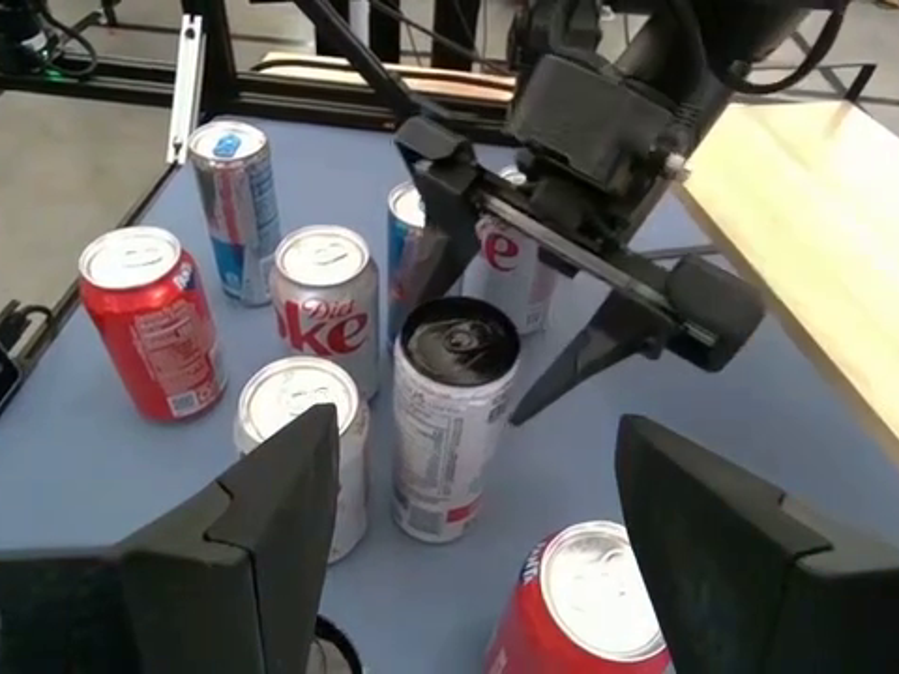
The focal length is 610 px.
Query: Relative to my fingertips, how far to the side is the silver can near (323, 272)?
Result: left by 73mm
Query: Say whether I should move up or down, in my camera's view, to point at the blue-and-silver can near (227, 143).
Result: up
Query: Align with the red can near (141, 279): left or right?
Result: left
Query: Range to the blue-and-silver can near (227, 143)?
Result: 417mm
